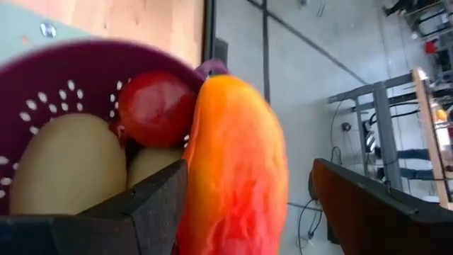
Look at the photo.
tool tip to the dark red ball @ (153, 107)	6.4 cm
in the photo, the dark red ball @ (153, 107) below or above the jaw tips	above
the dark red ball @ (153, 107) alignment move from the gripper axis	left 5.3 cm; up 2.2 cm
